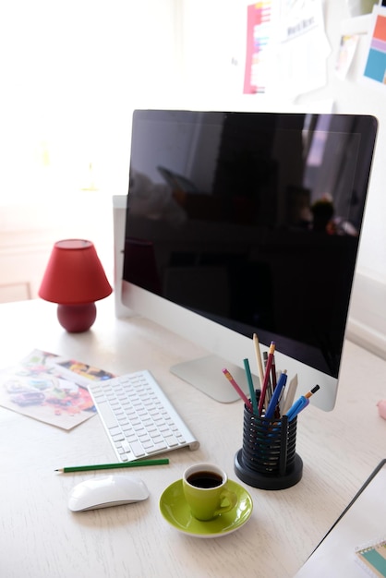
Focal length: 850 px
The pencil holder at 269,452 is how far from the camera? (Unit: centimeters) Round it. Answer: 121 cm.
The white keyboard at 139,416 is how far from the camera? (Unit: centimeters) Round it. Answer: 138 cm.
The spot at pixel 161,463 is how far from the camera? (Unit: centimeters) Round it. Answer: 126 cm.
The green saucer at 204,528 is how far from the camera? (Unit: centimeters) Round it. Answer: 113 cm.
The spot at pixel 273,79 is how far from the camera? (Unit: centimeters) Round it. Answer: 186 cm.
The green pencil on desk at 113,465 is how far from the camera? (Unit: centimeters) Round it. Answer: 125 cm.
